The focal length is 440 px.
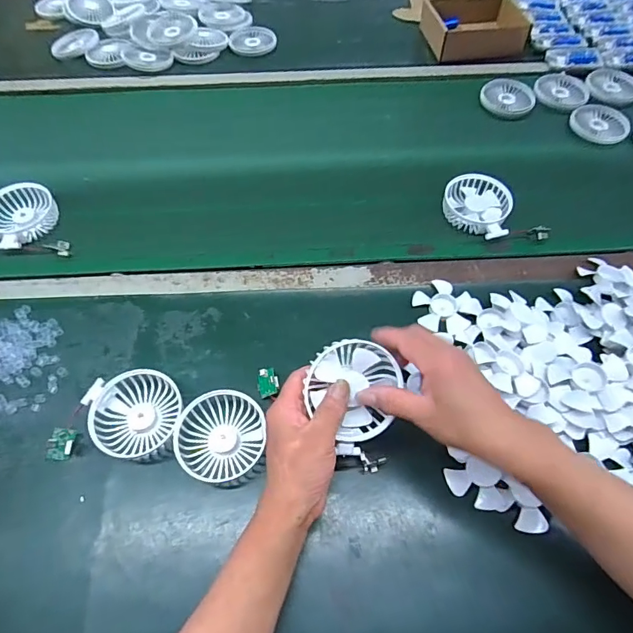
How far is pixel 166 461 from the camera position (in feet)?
1.481

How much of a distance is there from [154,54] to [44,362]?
0.600m

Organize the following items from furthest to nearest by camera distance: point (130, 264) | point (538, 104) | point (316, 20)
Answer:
1. point (316, 20)
2. point (538, 104)
3. point (130, 264)

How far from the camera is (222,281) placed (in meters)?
0.561

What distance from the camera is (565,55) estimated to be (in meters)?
0.773

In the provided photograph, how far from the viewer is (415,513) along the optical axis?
1.413 feet

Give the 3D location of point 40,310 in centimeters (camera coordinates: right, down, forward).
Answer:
(-33.2, -0.7, 53.0)

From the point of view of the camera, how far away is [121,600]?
15.53 inches

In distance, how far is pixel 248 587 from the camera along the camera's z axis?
33.1cm

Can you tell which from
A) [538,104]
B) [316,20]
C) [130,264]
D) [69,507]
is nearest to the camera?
[69,507]

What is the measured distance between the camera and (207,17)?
84.2cm

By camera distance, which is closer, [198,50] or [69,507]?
[69,507]

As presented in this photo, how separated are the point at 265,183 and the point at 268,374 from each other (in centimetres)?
32.8

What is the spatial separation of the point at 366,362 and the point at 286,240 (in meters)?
0.344

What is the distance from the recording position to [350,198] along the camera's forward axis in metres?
0.666

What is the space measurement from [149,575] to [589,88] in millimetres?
949

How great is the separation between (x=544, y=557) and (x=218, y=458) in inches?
12.85

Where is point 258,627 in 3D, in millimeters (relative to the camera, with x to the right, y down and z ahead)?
(-44, 238, 337)

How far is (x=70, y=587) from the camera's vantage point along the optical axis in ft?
1.312

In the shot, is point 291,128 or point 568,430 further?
point 291,128

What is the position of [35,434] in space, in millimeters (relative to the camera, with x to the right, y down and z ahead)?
(-292, 123, 459)

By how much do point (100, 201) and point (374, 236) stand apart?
1.323ft

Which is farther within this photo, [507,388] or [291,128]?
[291,128]
